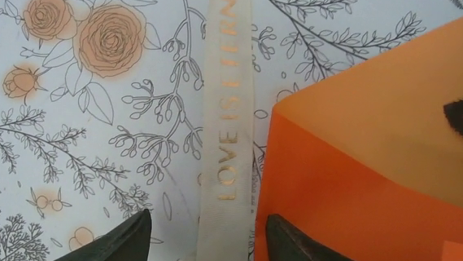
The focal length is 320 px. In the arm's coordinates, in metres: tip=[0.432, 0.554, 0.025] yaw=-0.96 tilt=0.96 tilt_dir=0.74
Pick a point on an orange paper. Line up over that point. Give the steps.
Orange paper: at (367, 168)
Going straight down, the gripper lands at: (209, 219)
Error right in the picture ≈ 0.073 m
Error up in the picture ≈ 0.024 m
Picture right, in the arm's axes = (cos(yaw), sin(yaw)) = (cos(-0.96), sin(-0.96)) = (0.574, -0.819)
Picture up, in the arm's axes = (-sin(yaw), cos(yaw)) = (0.819, 0.574)
Move = error right × picture right + error up × picture up = 0.073 × (0.574, -0.819) + 0.024 × (0.819, 0.574) = (0.062, -0.046) m
Target = tip + move = (0.432, 0.554) + (0.062, -0.046) = (0.494, 0.508) m
Length of the move = √(0.062² + (-0.046)²) = 0.077 m
Already lined up (within 0.02 m)? 0.077 ≥ 0.02, so no
